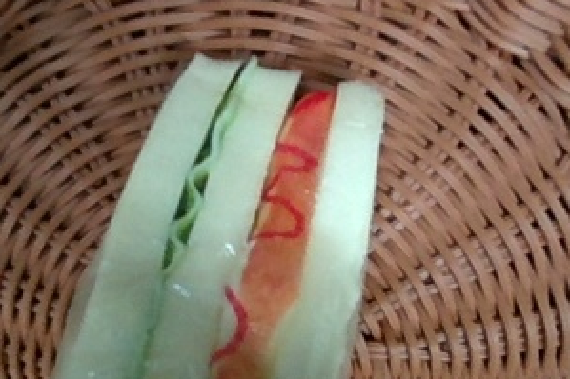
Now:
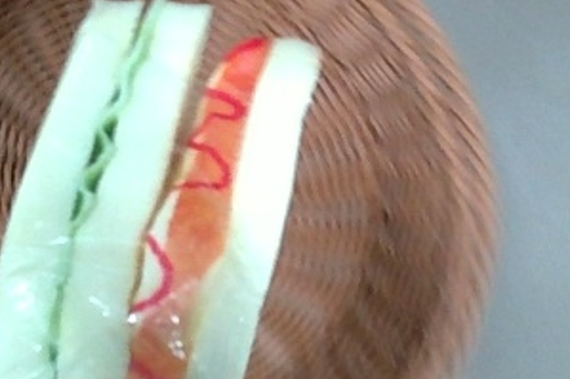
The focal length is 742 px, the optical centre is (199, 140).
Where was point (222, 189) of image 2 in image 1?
moved
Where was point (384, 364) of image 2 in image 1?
out of view
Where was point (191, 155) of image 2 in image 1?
moved
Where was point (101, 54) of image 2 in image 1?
moved
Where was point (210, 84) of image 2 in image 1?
moved
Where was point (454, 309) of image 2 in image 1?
out of view
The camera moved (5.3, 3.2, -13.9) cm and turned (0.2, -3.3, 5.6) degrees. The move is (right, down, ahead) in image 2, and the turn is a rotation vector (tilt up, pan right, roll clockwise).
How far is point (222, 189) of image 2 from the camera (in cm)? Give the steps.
Match in image 1: it moved, so can't triangulate
Depth: about 14.7 cm
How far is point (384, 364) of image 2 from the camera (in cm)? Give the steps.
Match in image 1: out of view, so can't triangulate
Depth: about 32.0 cm
